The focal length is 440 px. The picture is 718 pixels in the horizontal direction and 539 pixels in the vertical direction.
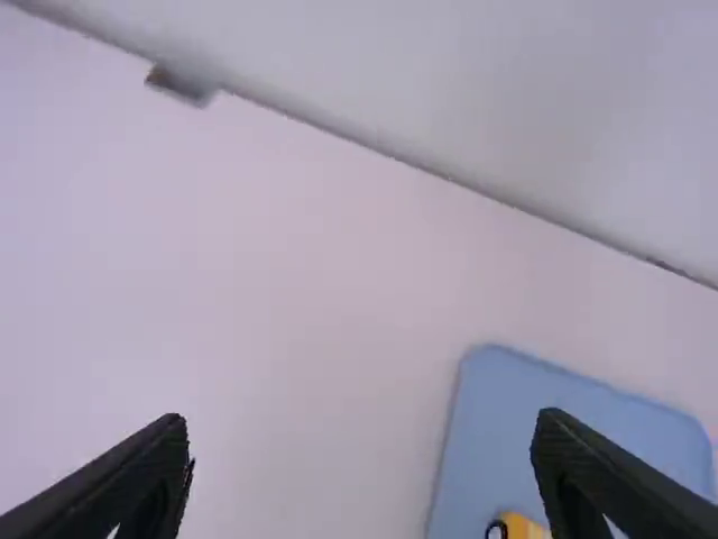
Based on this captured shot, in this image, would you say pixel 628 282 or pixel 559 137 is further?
pixel 628 282

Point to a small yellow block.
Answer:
(518, 526)

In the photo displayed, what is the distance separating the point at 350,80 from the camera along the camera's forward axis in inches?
16.79

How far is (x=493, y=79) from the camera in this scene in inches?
15.08

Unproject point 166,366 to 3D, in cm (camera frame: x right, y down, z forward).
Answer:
(-15.7, 7.4, 35.4)

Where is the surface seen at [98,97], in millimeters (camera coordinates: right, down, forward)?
(-256, -173, 425)

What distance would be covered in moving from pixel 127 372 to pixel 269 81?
0.31m

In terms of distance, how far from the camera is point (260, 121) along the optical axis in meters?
0.46

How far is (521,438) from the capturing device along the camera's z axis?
40.0cm

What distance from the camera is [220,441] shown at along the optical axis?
344mm

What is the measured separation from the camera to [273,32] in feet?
1.32

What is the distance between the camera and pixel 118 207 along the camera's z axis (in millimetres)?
391

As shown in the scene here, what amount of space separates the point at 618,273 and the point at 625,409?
151 mm

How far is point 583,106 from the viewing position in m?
0.38

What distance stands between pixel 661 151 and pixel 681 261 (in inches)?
7.43

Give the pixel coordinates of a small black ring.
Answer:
[496, 528]

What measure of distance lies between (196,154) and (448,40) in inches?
9.95

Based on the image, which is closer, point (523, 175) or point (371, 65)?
point (371, 65)

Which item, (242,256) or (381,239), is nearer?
(242,256)
